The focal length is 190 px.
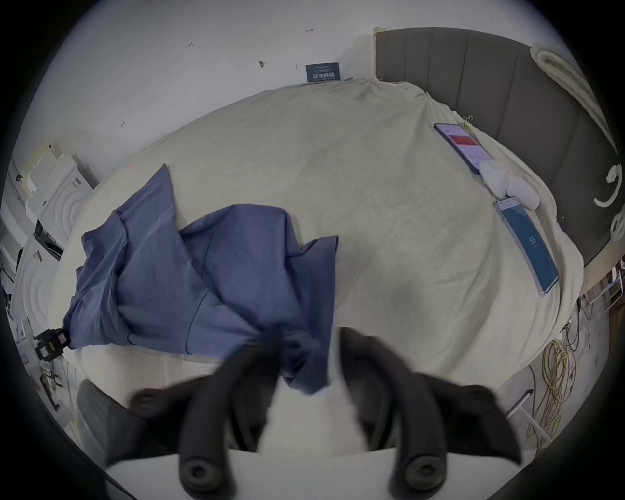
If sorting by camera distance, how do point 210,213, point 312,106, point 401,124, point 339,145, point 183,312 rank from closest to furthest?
point 183,312
point 210,213
point 339,145
point 401,124
point 312,106

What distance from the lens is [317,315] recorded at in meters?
0.15

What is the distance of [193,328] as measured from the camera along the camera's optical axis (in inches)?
6.19

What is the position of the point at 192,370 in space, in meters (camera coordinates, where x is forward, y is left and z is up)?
(0.139, 0.124, -0.124)

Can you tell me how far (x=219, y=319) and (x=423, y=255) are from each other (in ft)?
0.68

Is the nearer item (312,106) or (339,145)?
(339,145)

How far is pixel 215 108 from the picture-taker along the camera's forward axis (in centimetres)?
75.4

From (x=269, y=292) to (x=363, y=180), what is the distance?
0.17 m

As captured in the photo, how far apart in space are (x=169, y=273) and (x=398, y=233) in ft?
0.88

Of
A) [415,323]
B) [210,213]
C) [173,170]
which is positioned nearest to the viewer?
[415,323]

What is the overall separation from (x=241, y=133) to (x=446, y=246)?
461mm

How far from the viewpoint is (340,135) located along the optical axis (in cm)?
28.4

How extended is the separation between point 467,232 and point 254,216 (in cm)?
24.3

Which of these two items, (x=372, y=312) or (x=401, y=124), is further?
(x=401, y=124)

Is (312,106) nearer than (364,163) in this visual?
No

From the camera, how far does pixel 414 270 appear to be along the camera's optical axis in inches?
6.05

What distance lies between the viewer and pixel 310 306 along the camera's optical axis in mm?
150

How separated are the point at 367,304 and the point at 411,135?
313mm

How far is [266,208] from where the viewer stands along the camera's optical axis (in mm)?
200

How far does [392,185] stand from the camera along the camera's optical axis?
209 mm

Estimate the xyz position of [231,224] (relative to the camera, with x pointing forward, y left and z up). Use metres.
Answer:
(0.201, 0.095, 0.031)

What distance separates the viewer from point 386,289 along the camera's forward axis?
150mm

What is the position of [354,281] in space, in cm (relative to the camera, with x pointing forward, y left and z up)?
(15.9, -3.6, -2.7)
